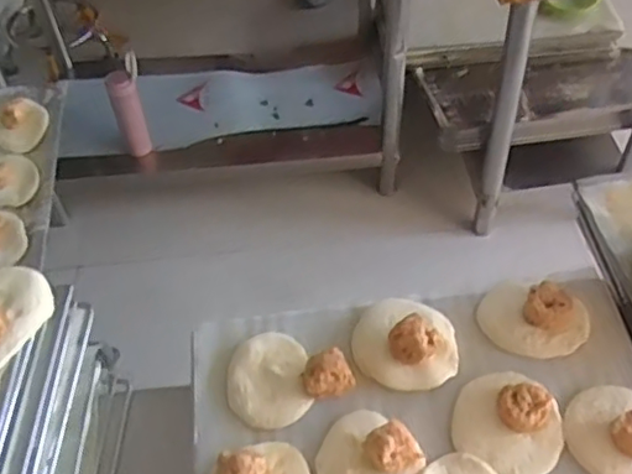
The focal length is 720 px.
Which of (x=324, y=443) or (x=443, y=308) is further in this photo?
(x=443, y=308)

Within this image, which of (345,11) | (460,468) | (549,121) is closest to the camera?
(460,468)

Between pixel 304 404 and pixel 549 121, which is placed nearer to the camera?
pixel 304 404

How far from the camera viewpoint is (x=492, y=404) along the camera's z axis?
604mm

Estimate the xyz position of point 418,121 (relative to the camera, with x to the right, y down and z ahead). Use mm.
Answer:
(246, -275, 1718)

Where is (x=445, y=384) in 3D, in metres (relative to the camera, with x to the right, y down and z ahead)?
(0.114, 0.129, 0.629)

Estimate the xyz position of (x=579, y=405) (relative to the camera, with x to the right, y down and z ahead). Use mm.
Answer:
(222, 142, 602)

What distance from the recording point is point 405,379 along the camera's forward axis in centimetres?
61.7

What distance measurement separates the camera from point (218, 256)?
1792 millimetres

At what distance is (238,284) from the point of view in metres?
1.799

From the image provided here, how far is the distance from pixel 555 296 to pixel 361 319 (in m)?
0.176

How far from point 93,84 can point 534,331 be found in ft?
4.449

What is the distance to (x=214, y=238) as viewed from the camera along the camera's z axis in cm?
178.8

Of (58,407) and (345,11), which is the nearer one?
(58,407)

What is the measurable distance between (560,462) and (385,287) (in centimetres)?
124.9

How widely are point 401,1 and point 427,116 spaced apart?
355mm

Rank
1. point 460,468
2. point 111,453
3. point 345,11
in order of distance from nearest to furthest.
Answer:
point 460,468 → point 111,453 → point 345,11

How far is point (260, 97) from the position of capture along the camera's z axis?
190.4 cm

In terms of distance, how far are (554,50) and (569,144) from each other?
1.175ft

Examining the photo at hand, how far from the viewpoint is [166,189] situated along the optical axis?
188.7 centimetres

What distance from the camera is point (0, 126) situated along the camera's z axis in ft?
3.578

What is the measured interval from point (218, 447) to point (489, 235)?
126.4 cm

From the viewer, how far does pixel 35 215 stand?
975 mm
